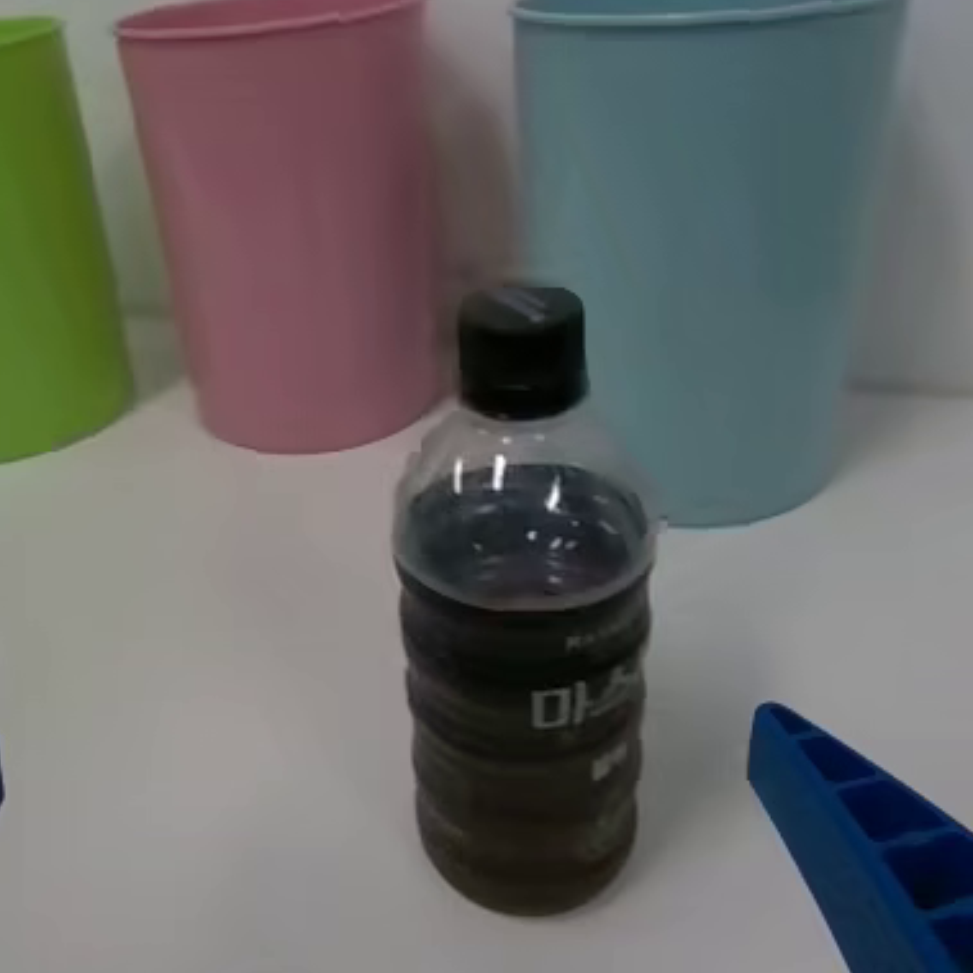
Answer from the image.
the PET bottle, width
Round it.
Maybe 0.06m.
